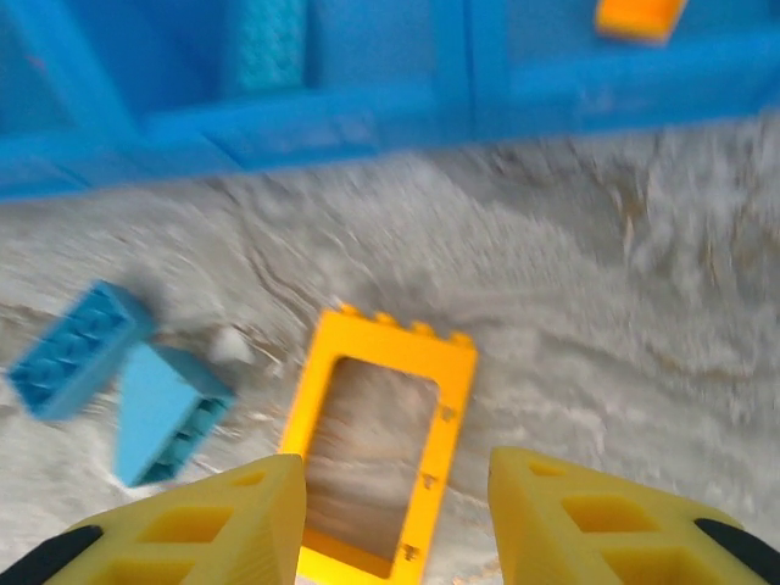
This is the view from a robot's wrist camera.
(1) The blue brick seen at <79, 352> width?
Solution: approx. 37 millimeters
